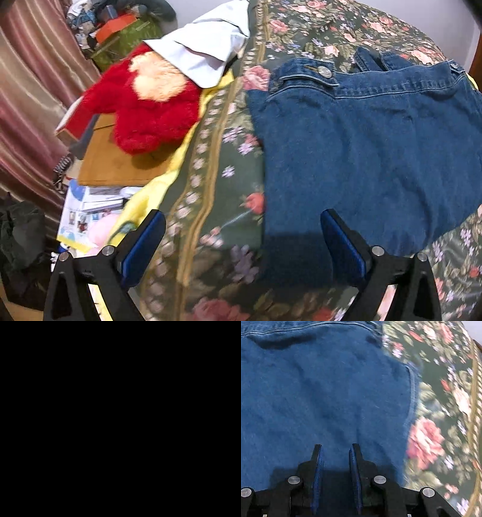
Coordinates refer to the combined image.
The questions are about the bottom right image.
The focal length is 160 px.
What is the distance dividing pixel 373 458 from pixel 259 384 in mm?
141

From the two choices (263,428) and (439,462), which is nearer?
(263,428)

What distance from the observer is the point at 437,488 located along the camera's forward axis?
0.528ft

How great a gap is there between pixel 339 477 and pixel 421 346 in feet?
0.715

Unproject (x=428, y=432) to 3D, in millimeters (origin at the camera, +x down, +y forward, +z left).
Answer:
(16, 177, -78)

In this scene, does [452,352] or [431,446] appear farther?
[452,352]

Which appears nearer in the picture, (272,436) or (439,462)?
(272,436)

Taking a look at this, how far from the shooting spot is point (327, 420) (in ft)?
0.469

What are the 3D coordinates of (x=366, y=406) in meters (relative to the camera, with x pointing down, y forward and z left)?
(-0.011, 0.145, -0.004)

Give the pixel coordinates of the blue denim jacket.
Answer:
(272, 386)

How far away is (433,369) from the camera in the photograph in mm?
218

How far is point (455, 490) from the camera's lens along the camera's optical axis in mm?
158

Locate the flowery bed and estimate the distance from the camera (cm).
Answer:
(435, 376), 21.4 cm

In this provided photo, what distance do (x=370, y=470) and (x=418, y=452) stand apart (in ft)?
0.324

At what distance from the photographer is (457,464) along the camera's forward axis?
167 mm

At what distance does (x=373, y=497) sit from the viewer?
0.242 feet

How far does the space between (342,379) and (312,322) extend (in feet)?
0.259

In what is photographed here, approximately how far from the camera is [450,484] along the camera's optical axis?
6.31 inches

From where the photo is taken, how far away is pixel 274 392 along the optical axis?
0.485 ft
